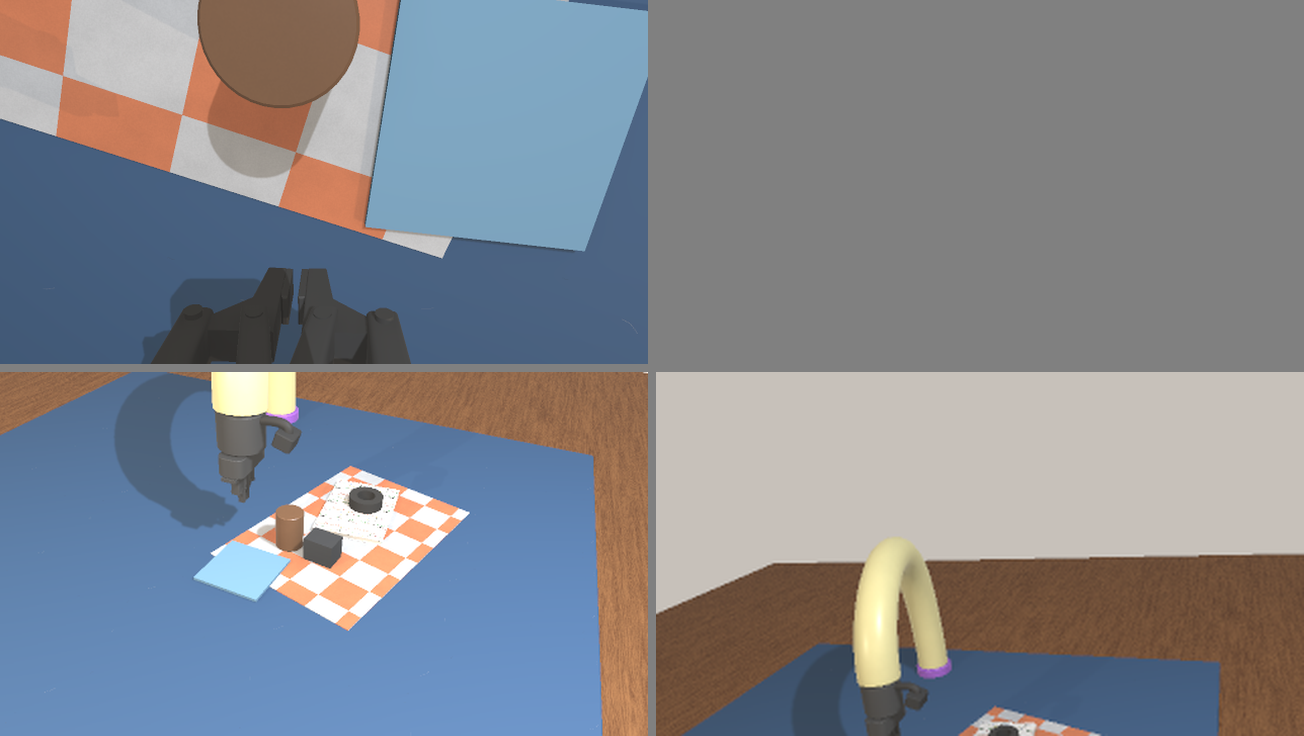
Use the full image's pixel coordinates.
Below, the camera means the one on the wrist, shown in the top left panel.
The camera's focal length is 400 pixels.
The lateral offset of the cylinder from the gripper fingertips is 0.4 centimetres to the left.
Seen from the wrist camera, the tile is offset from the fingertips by 8.4 centimetres to the right.
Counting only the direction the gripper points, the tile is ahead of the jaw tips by 6.2 centimetres.
